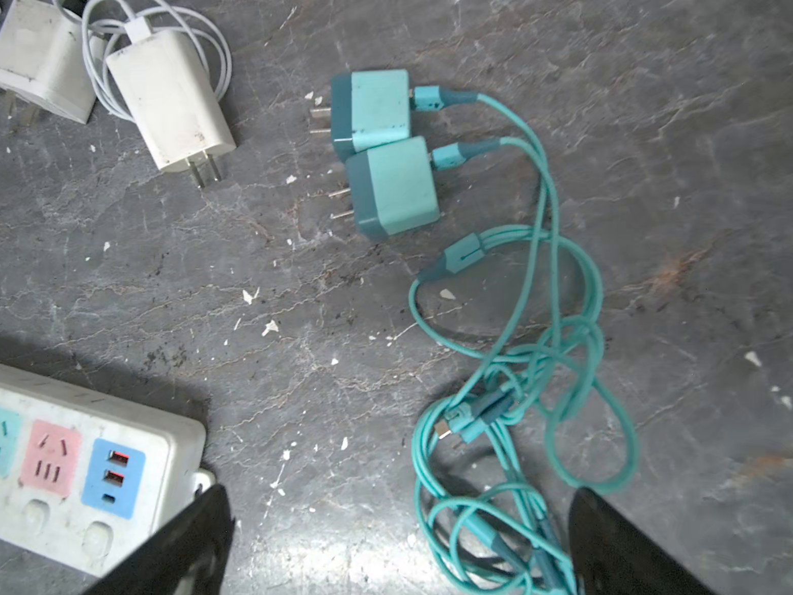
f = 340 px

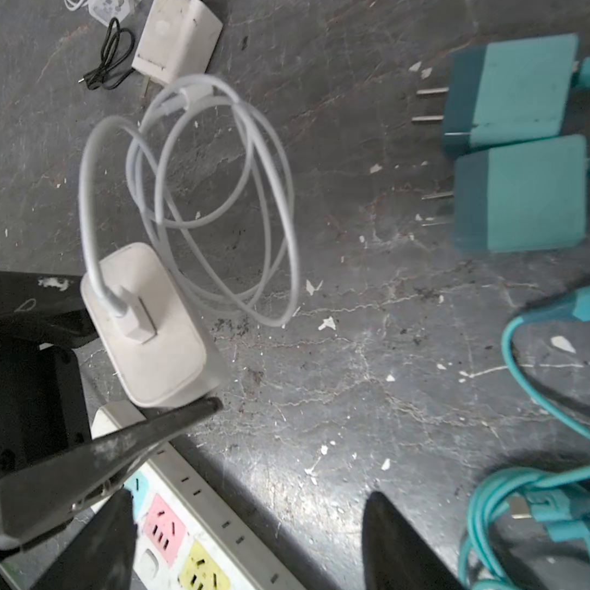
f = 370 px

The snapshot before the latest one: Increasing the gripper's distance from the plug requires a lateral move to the right.
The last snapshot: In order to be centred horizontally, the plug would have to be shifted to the right.
